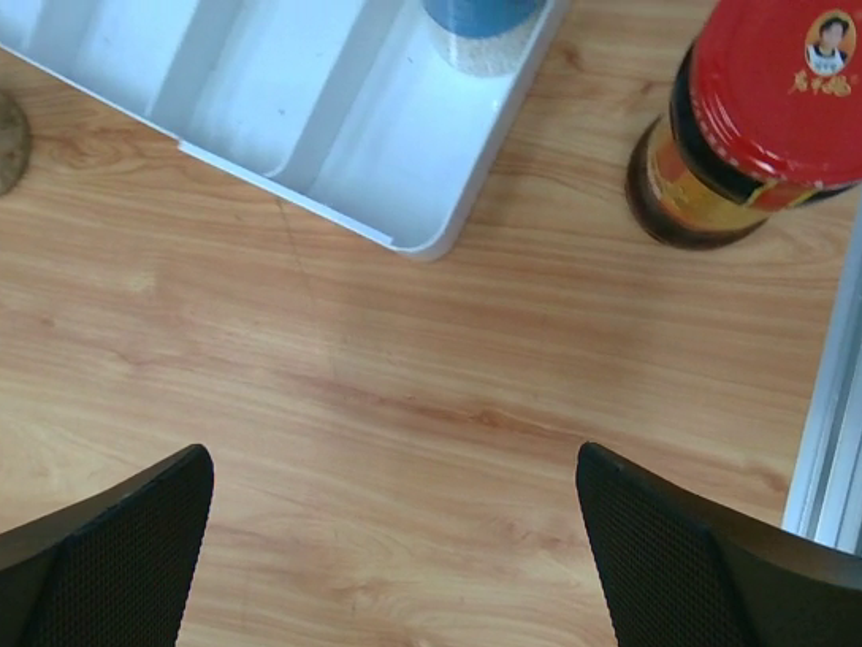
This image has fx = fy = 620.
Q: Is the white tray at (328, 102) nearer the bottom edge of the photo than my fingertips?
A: no
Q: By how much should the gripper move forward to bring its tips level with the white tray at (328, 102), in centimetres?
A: about 21.3 centimetres
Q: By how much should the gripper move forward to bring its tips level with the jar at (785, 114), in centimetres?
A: about 7.7 centimetres
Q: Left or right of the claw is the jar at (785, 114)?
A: right
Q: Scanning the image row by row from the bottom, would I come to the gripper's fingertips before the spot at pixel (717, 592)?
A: no
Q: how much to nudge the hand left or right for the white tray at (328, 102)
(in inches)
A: left 1.3 inches
